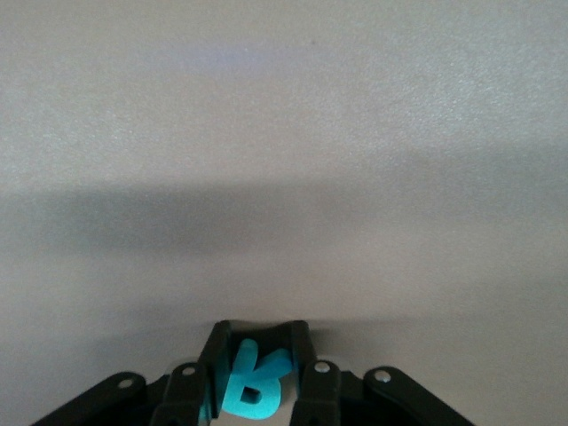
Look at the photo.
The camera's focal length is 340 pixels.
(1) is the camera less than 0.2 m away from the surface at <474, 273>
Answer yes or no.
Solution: Yes.
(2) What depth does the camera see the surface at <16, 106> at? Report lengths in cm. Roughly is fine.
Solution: About 15 cm.
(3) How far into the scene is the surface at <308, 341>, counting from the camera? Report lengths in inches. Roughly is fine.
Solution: About 5 in.
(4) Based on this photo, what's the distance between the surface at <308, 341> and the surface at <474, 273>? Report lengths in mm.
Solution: About 77 mm.
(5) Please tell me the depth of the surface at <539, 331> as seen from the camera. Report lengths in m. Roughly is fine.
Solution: About 0.15 m.
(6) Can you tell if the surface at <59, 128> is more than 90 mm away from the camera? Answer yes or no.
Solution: Yes.
